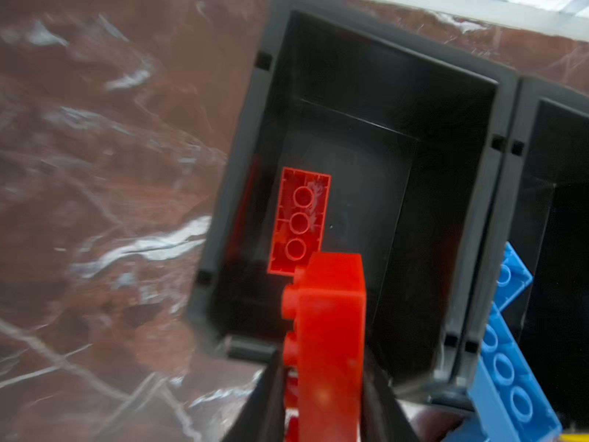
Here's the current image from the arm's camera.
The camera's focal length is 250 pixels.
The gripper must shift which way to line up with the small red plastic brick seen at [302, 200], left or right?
My answer: left.
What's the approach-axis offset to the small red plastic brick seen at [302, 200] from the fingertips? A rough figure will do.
About 9 cm, forward only.
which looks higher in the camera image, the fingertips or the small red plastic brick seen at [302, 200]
The small red plastic brick seen at [302, 200] is higher in the camera image.
